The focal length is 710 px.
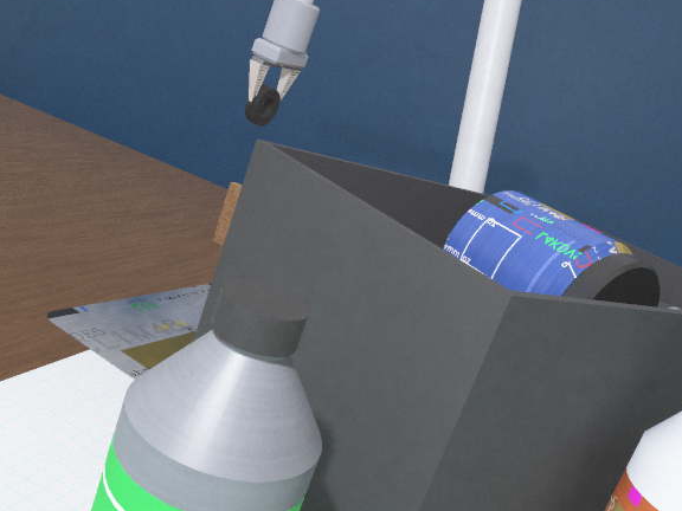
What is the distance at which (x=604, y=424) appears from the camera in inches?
13.34

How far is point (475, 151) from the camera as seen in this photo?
2.651 ft

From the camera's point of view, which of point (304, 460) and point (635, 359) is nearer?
point (304, 460)

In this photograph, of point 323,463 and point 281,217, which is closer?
point 323,463

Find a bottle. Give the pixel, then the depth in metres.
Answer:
(217, 427), 0.217 metres

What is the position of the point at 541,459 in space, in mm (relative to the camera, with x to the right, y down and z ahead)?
(89, 91, 319)

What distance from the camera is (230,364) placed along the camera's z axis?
224 millimetres

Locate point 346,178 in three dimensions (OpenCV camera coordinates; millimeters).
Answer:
(3, -48, 444)

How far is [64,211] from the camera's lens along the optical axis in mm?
2751

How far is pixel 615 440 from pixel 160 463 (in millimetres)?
236

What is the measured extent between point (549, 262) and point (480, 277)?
11.6 cm

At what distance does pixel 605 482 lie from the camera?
0.37 meters

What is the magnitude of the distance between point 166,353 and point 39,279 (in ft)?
5.87

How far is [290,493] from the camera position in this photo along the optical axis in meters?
0.23

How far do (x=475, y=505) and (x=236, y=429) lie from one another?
0.13 meters

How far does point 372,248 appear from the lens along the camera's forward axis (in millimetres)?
317

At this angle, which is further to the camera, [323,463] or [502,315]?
[323,463]

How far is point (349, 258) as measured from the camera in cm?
32.9
